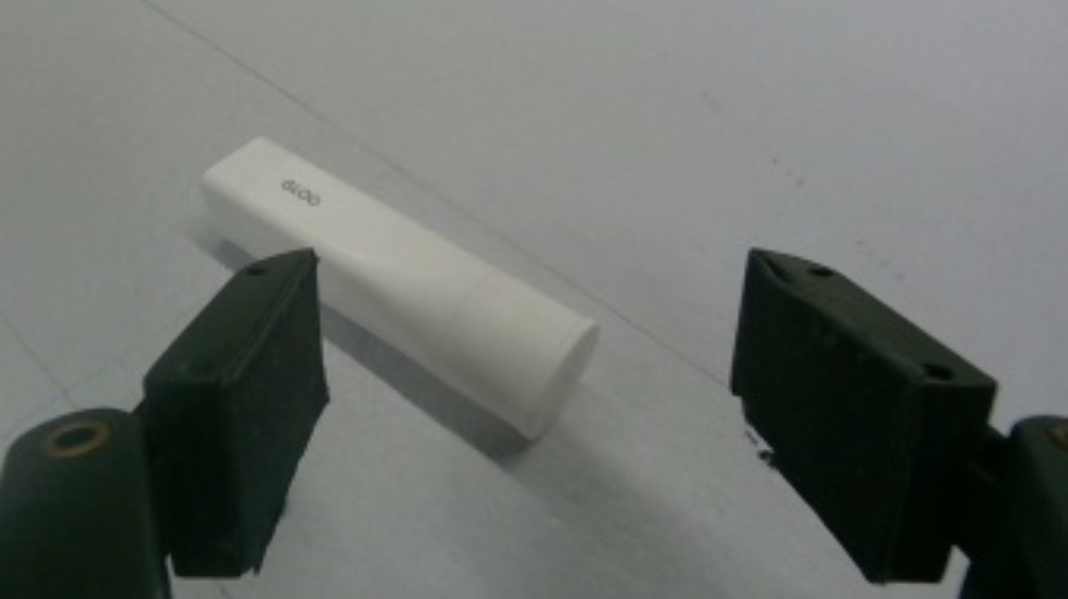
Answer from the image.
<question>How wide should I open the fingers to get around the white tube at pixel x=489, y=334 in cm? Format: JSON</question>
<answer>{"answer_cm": 2.3}</answer>
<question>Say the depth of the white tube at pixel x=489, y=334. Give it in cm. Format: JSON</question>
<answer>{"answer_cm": 12.4}</answer>
